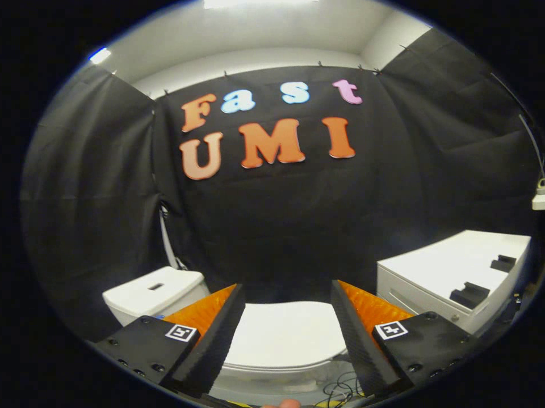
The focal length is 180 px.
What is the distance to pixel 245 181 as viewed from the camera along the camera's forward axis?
1151mm

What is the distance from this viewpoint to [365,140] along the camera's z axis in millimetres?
997

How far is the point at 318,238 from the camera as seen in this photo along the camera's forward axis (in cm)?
112.2

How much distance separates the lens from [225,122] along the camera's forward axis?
3.694 ft

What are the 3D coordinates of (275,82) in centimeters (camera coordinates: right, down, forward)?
(-0.4, -102.2, 104.6)

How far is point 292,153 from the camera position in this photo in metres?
1.082

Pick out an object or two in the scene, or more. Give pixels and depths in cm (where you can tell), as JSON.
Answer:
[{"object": "white cistern", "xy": [154, 294], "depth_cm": 42.6}, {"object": "white cabinet", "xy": [453, 275]}, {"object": "toilet lid", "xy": [283, 335], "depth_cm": 48.0}]

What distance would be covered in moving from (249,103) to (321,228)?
109.1 cm

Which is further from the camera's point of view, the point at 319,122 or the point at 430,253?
the point at 319,122

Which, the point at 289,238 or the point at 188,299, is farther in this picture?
the point at 289,238

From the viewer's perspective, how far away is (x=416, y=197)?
37.54 inches

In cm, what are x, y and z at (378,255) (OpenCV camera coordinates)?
(71.9, 41.1, 105.5)

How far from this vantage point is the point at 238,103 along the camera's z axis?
1.097m

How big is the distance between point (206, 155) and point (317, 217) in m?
0.886

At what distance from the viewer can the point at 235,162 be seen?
1.148 metres

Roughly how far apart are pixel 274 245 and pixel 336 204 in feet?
1.638

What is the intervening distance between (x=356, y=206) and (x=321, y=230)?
0.915 ft
